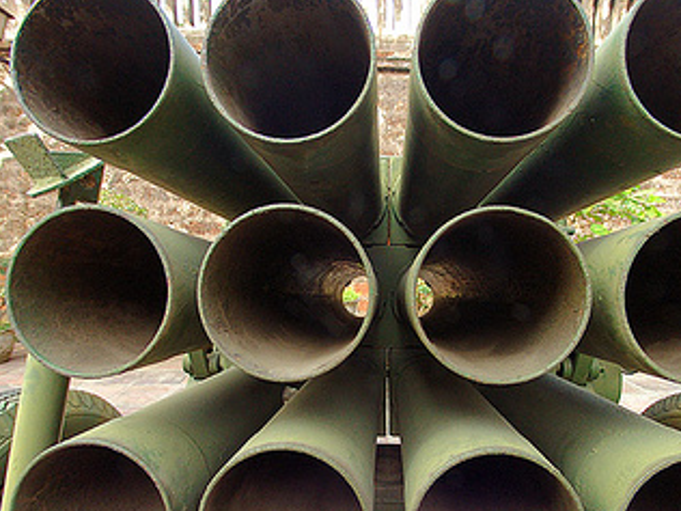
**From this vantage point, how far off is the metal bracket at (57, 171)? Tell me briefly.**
Looks like 44.5 cm.

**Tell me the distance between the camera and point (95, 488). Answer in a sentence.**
Point (95, 488) sits about 37.3 cm away.

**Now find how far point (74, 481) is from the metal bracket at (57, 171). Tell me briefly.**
Around 24.2 cm, point to point.

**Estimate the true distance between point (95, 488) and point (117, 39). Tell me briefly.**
Looks like 28.8 cm.

